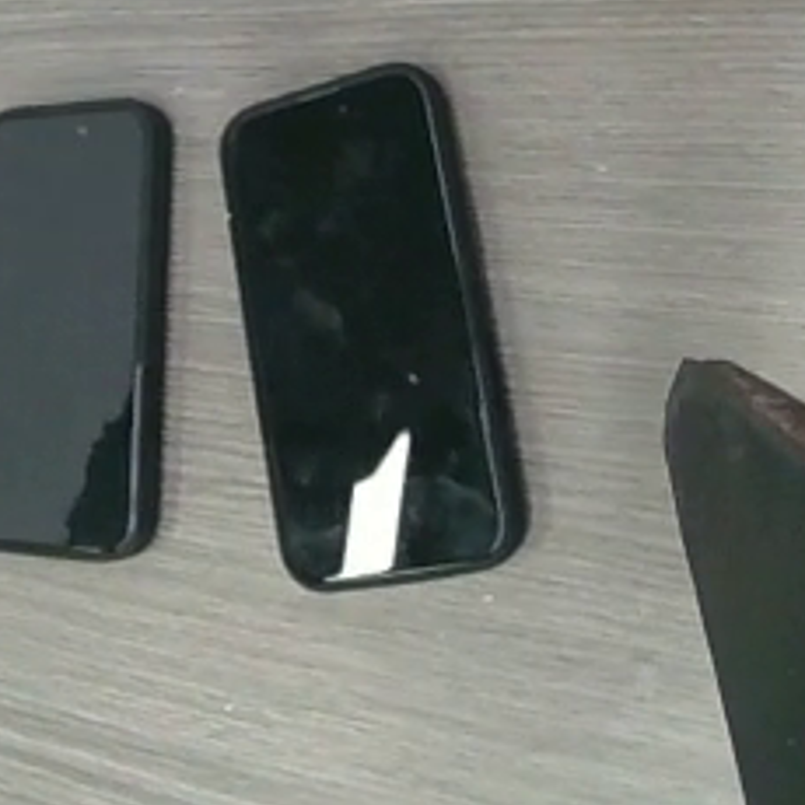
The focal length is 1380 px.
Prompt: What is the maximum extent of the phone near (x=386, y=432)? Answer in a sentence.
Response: The true length of the phone near (x=386, y=432), not its pixel size, is 0.148m.

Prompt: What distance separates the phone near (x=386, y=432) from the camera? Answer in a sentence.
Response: From the lens, the phone near (x=386, y=432) is about 0.399m away.

